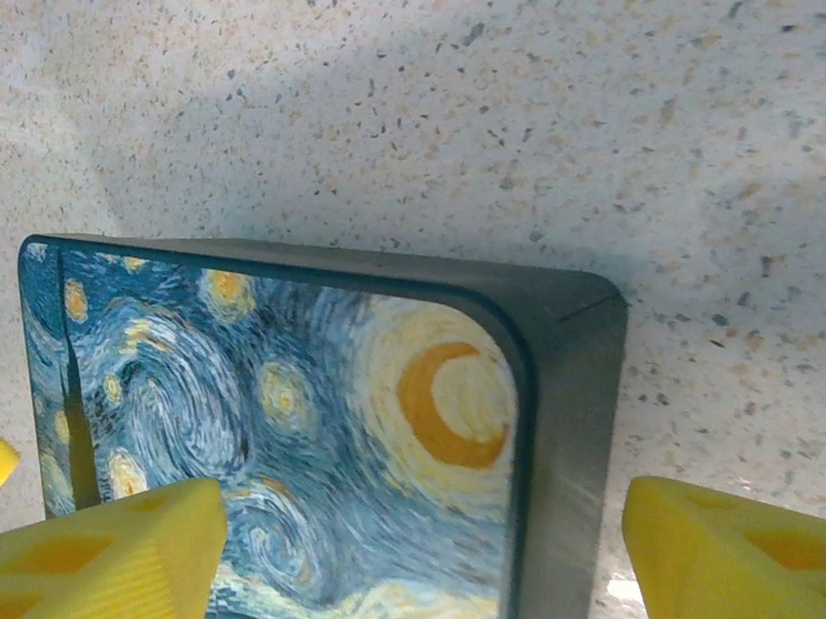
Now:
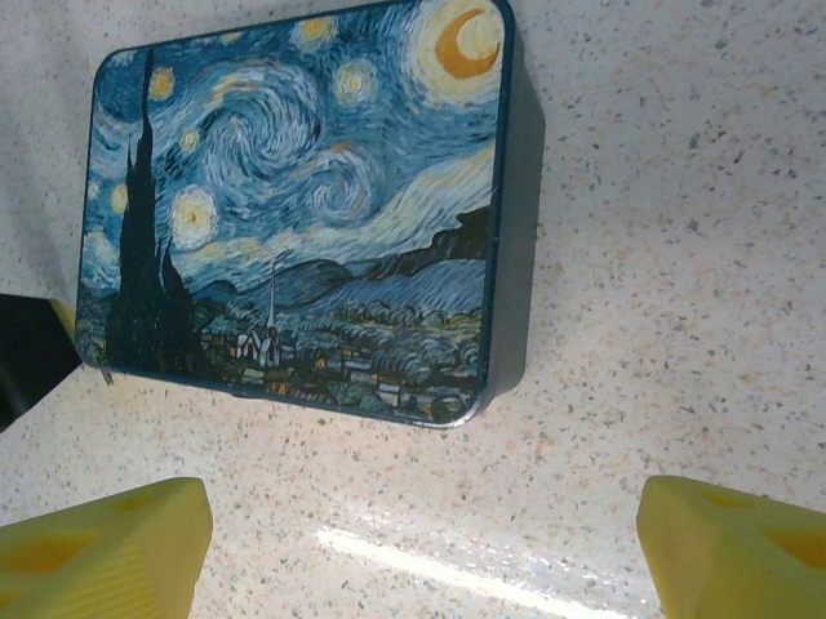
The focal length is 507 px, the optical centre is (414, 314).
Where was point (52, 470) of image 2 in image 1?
out of view
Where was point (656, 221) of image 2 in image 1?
hidden
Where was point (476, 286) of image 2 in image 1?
out of view
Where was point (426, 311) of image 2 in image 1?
out of view
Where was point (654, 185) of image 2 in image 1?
hidden
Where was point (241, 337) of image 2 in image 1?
out of view
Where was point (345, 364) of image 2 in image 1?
out of view
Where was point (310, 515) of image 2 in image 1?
out of view
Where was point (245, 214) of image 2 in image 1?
hidden
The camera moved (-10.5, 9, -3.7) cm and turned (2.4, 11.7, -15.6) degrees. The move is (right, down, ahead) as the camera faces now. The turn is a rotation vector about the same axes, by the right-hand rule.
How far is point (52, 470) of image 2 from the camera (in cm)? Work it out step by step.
Match in image 1: out of view, so can't triangulate
Depth by eye ≈ 32.2 cm
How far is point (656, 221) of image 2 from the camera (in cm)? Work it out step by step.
Match in image 1: hidden, so can't triangulate
Depth by eye ≈ 19.2 cm
